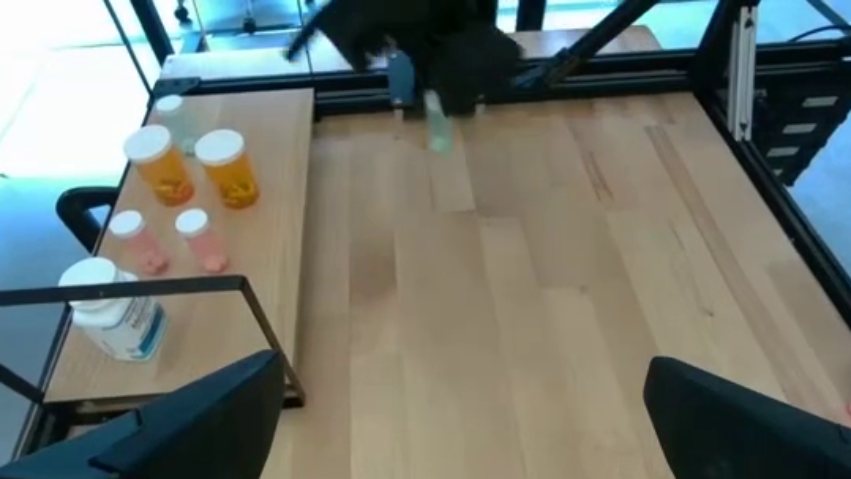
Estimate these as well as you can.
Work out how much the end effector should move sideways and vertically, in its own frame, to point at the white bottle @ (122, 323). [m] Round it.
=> 0.23 metres left; 0.10 metres down
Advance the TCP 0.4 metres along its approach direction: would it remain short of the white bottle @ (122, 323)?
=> no
